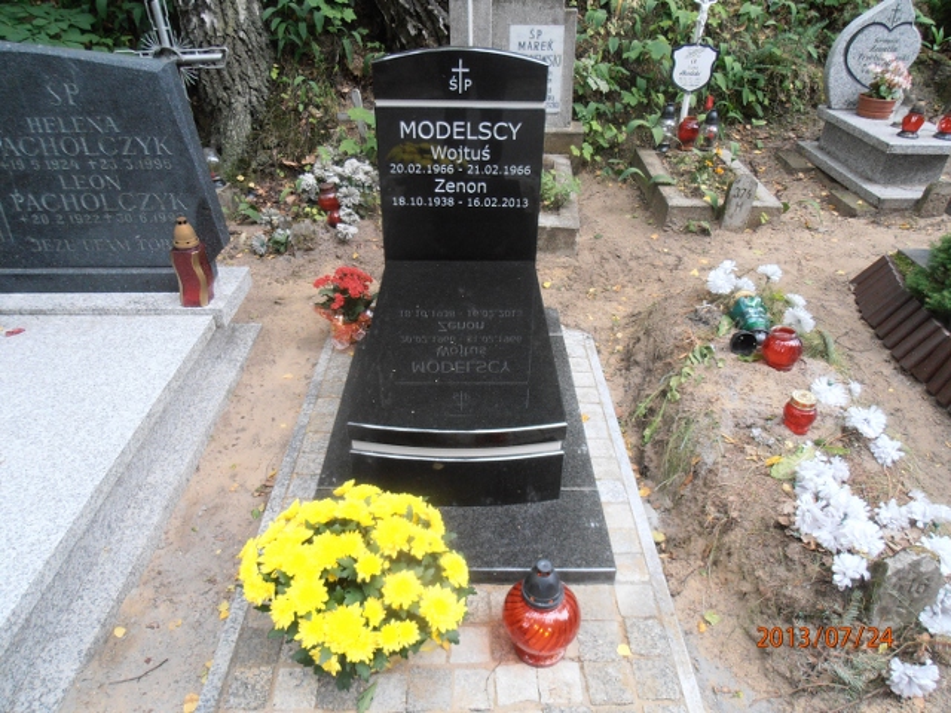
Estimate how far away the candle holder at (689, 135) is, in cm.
474.7
